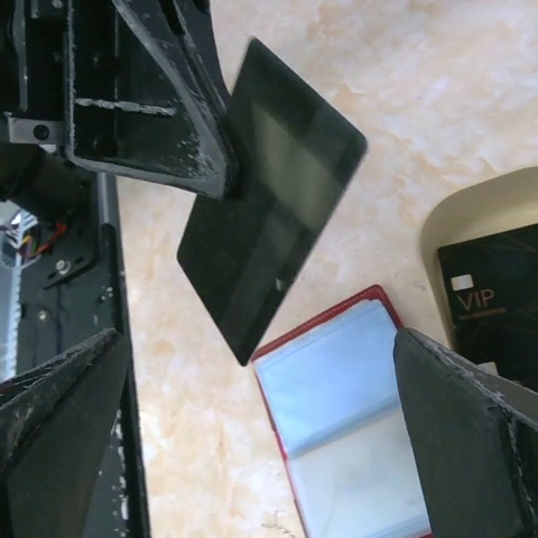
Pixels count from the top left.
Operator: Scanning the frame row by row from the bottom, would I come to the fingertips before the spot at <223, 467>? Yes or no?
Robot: No.
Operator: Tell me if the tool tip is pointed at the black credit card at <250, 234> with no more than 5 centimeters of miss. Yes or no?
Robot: Yes.
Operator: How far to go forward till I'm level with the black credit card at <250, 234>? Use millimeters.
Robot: Around 20 millimeters.
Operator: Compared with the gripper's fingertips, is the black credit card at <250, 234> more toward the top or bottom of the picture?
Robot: Top.
